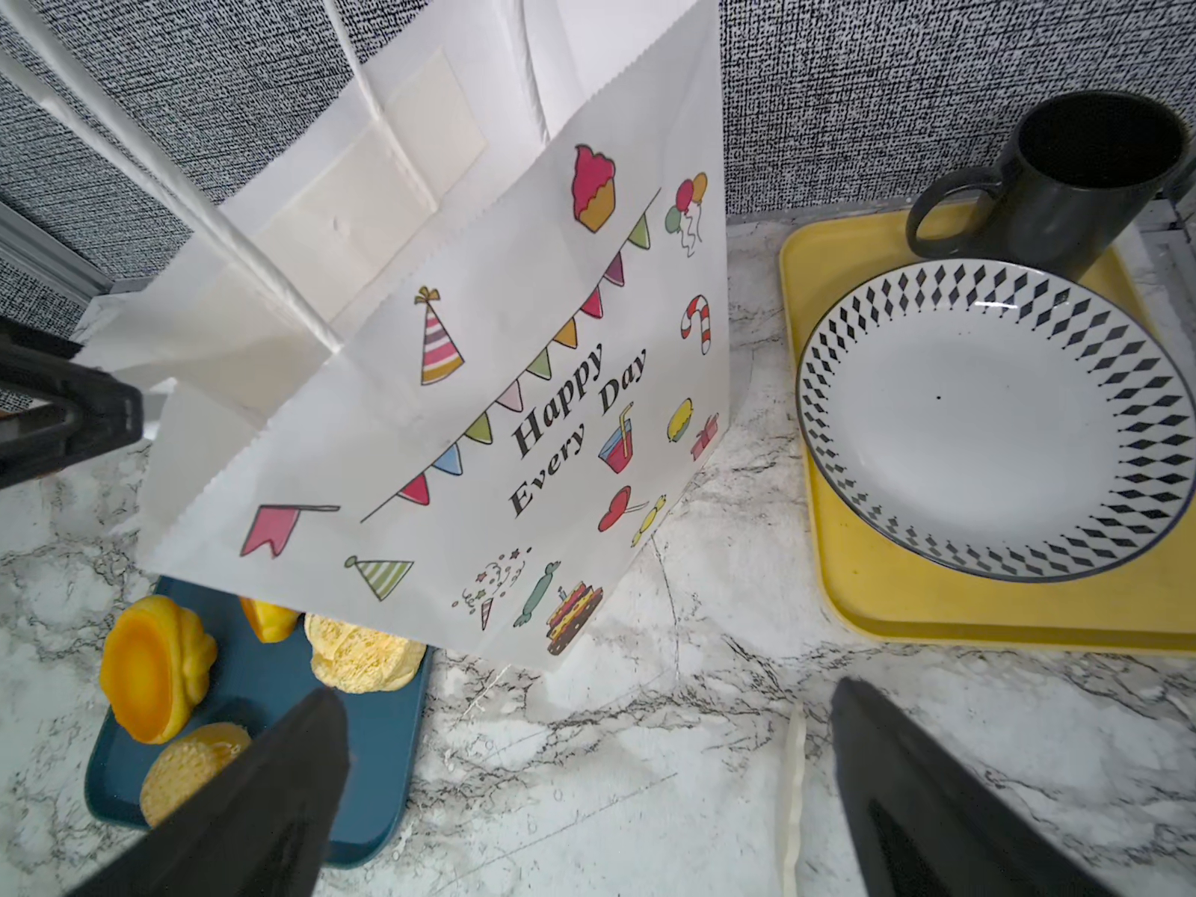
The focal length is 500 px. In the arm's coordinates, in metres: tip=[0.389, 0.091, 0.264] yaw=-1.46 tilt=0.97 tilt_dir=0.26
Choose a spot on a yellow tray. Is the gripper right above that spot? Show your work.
Yellow tray: pixel (1038, 620)
Where the gripper would land: (678, 725)
Offset right in the image ≈ 0.210 m
Offset up in the image ≈ 0.050 m
Image right, in the arm's axes = (cos(yaw), sin(yaw)) = (cos(-1.46), sin(-1.46)) = (0.111, -0.994)
Image up, in the arm's axes = (-sin(yaw), cos(yaw)) = (0.994, 0.111)
Move = offset right × image right + offset up × image up = 0.210 × (0.111, -0.994) + 0.050 × (0.994, 0.111) = (0.073, -0.203) m
New position = tip + move = (0.389, 0.091) + (0.073, -0.203) = (0.462, -0.112) m
Length of the move = √(0.073² + (-0.203)²) = 0.216 m
Lined up (within 0.02 m)? 0.216 ≥ 0.02, so no
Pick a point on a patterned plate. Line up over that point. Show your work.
Patterned plate: pixel (997, 418)
Where the gripper would land: (678, 725)
Offset right in the image ≈ 0.224 m
Offset up in the image ≈ 0.168 m
Image right, in the arm's axes = (cos(yaw), sin(yaw)) = (cos(-1.46), sin(-1.46)) = (0.111, -0.994)
Image up, in the arm's axes = (-sin(yaw), cos(yaw)) = (0.994, 0.111)
Move = offset right × image right + offset up × image up = 0.224 × (0.111, -0.994) + 0.168 × (0.994, 0.111) = (0.192, -0.204) m
New position = tip + move = (0.389, 0.091) + (0.192, -0.204) = (0.581, -0.113) m
Length of the move = √(0.192² + (-0.204)²) = 0.280 m
Lined up before moving (within 0.02 m)? 0.280 ≥ 0.02, so no
